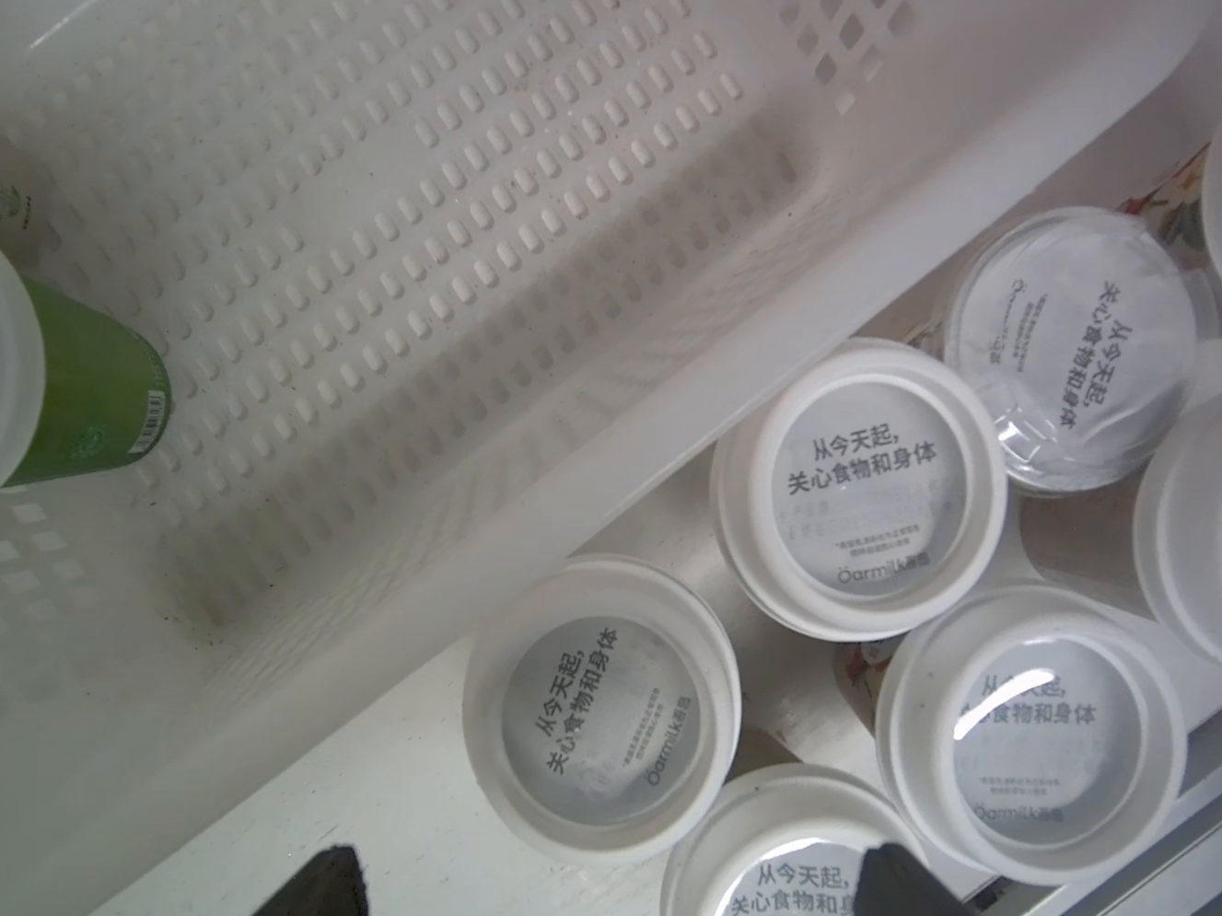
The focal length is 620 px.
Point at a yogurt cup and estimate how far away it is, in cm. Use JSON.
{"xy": [604, 691], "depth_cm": 16.0}
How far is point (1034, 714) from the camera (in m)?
0.162
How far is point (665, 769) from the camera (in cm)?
15.9
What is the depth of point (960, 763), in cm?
16.0
